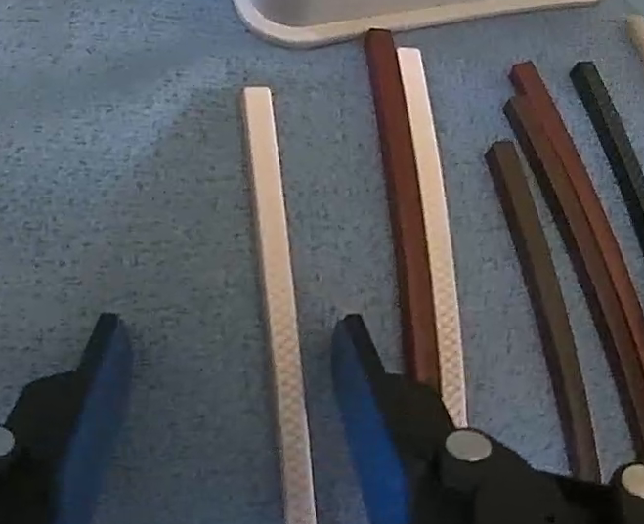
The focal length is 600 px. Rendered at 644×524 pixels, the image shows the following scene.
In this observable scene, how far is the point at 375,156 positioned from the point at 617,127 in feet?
0.254

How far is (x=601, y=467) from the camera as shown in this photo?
133mm

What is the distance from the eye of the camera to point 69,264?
0.121 meters

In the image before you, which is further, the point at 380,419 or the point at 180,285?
the point at 180,285

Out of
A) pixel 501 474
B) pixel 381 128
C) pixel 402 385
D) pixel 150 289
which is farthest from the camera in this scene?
pixel 381 128

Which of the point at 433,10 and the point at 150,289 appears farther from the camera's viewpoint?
the point at 433,10

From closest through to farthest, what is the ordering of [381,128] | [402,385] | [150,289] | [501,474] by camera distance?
[501,474] → [402,385] → [150,289] → [381,128]

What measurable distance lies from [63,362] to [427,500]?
0.078m

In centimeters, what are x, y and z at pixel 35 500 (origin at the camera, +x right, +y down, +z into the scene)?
(-3.6, 3.3, 6.9)

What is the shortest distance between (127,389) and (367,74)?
100 mm

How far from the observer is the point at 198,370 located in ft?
0.400

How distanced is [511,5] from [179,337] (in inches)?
5.43

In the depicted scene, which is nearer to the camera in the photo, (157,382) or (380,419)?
(380,419)

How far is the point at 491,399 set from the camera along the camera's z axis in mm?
134

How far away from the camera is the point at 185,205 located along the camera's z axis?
0.132 meters

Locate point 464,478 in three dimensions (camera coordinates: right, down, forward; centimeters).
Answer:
(2.0, 3.0, 7.9)

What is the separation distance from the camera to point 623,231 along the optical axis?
0.508 feet

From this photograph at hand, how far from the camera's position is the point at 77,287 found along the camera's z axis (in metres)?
0.120

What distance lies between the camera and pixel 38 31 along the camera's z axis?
13.3 centimetres

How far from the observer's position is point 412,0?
6.13 inches

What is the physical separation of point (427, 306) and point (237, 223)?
4.7 centimetres

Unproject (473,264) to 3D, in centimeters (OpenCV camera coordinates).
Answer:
(3.7, 0.1, 14.4)

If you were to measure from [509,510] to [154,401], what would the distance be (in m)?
0.074
